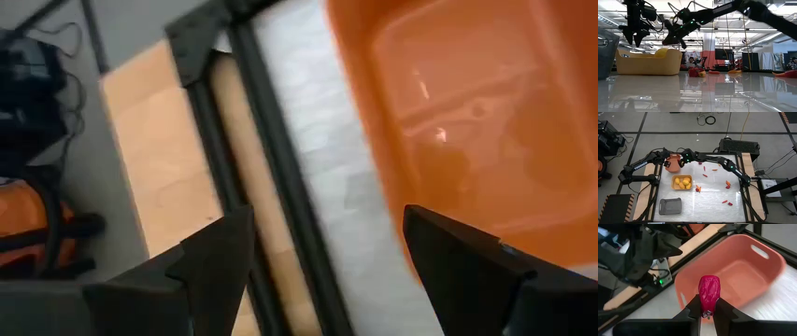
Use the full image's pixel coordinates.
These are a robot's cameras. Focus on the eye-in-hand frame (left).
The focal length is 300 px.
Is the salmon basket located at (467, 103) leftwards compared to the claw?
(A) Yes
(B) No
(B) No
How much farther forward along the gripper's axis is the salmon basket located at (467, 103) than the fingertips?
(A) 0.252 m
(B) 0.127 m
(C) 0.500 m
(B) 0.127 m
